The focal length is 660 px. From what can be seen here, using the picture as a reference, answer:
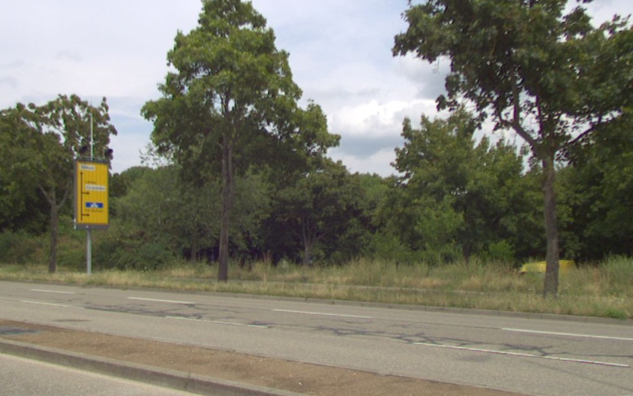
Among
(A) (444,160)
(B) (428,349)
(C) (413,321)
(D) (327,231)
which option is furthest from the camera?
(D) (327,231)

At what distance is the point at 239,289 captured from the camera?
2554 cm

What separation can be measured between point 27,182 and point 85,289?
7.60 m

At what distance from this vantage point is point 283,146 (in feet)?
89.1

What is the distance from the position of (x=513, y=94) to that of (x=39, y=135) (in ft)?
73.6

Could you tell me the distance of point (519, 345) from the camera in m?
11.3

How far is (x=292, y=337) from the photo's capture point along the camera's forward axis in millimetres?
11698

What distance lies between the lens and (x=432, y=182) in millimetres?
40299

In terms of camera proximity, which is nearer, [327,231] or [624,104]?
[624,104]

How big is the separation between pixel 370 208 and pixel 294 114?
24.2 m

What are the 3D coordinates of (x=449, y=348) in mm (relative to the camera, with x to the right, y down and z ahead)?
(2074, 2326, 10523)

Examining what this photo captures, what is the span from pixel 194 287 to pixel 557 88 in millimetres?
16503

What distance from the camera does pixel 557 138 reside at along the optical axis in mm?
18865

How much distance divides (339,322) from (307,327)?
1791 mm

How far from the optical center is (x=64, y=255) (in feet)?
138

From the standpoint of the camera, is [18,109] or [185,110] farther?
[18,109]

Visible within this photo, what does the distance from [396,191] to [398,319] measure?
26497 millimetres

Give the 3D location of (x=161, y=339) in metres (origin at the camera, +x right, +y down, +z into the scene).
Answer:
(-2.70, 2.37, 11.09)

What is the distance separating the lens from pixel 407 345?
36.3 ft

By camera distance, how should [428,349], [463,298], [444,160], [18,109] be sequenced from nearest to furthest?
[428,349] → [463,298] → [18,109] → [444,160]

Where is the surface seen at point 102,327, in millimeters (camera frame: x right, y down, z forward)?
(-4289, 2526, 12680)

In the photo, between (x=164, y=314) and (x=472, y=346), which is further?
(x=164, y=314)

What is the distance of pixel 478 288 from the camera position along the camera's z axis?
24356mm
